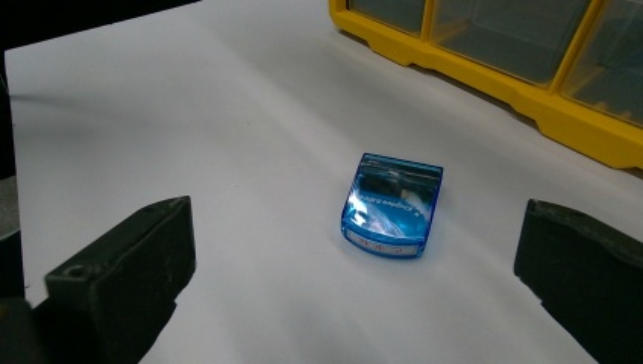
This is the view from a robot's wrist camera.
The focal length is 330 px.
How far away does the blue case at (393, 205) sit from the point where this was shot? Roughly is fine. Its depth is about 18 cm.
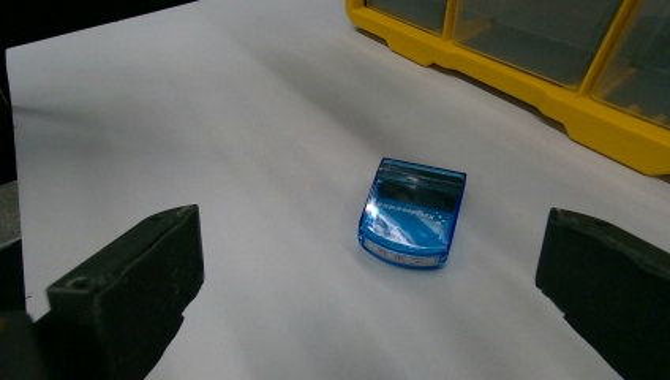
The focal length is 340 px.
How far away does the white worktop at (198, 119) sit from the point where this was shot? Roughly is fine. Its depth is about 29 cm.
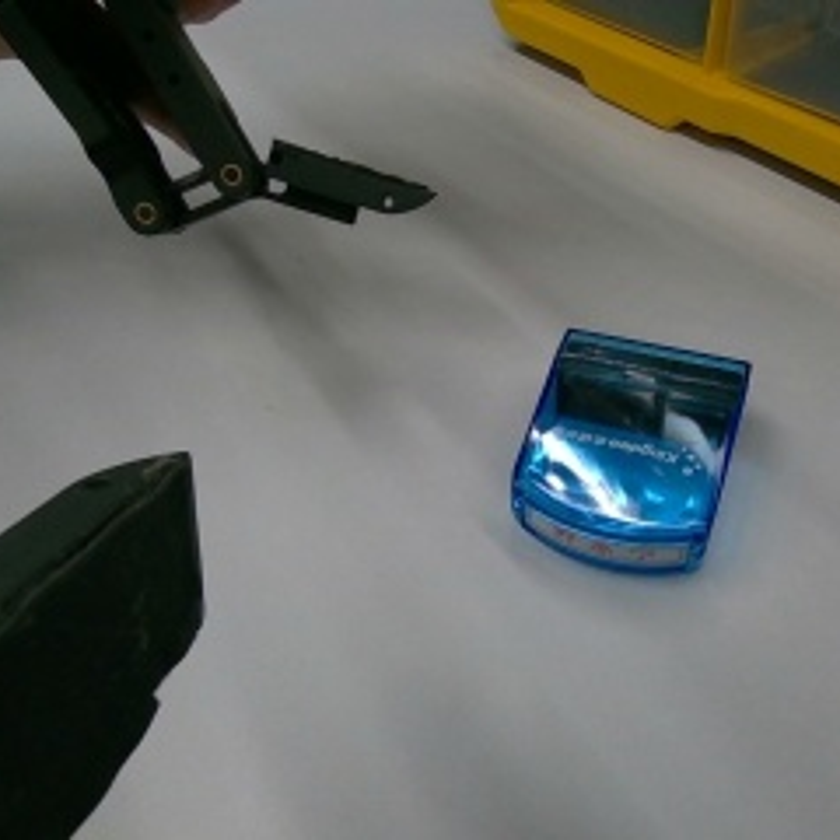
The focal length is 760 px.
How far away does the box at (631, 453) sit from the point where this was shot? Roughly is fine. Its depth is about 18 cm.
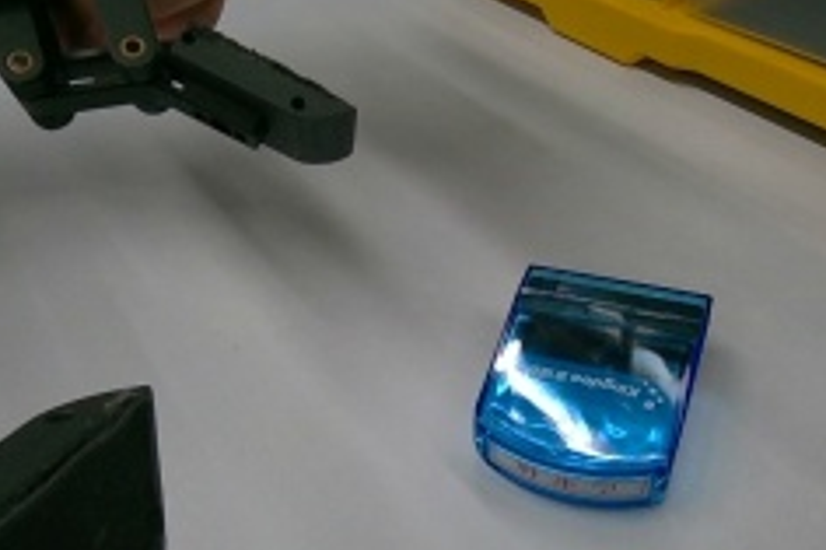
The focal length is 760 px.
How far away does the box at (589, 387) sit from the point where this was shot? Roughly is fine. Its depth is about 18 cm.
